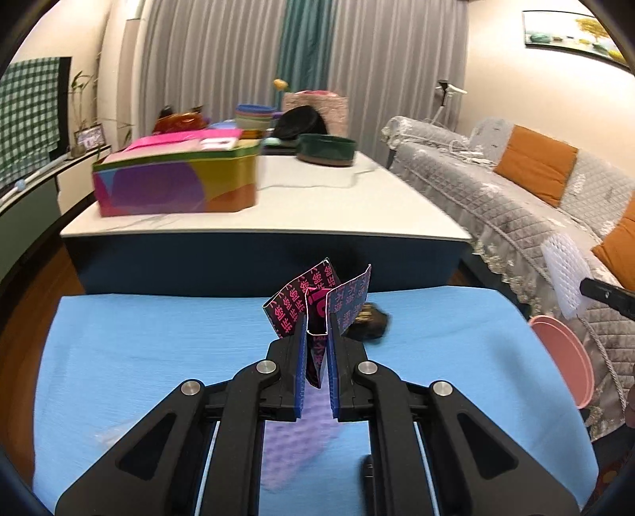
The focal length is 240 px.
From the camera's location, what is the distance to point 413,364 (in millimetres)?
238

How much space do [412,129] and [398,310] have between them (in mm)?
1555

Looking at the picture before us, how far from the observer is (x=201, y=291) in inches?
10.89

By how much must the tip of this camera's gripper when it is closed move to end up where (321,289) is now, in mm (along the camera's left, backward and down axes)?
(-2, -10, -17)

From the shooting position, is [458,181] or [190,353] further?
[458,181]

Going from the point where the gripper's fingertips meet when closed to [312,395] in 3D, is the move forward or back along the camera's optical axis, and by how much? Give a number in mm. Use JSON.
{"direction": "forward", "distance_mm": 62}

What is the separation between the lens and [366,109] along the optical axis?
1.762 metres

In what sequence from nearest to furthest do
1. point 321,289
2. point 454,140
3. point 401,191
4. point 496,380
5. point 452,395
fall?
1. point 452,395
2. point 321,289
3. point 496,380
4. point 401,191
5. point 454,140

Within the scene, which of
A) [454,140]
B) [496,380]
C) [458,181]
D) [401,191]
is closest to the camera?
[496,380]

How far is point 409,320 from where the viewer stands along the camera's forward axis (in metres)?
0.289

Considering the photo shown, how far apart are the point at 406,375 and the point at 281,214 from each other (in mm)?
226

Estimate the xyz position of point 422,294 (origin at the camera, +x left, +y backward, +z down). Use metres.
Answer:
(-0.148, -0.325, 0.050)

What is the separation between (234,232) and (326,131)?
0.496 m

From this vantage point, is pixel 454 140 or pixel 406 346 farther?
pixel 454 140

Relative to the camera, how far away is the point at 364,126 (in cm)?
185.7

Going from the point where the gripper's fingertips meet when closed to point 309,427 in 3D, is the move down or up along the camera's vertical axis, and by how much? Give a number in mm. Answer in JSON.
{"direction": "down", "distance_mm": 103}

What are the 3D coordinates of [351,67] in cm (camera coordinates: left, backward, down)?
(-26.6, -153.4, -156.4)

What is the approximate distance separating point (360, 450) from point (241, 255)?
229mm

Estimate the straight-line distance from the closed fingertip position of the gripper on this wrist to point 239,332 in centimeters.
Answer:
15.3

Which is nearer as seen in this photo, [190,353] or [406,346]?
[190,353]

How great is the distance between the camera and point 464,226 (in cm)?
89.6

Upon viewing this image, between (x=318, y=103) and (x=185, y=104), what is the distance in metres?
1.568

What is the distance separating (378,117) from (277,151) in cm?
168.9

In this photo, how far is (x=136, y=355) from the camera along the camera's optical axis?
19.6cm

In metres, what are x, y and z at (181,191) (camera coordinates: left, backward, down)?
(0.156, -0.241, -0.078)

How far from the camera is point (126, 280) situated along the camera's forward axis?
0.251m

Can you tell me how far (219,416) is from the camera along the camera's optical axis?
6.0cm
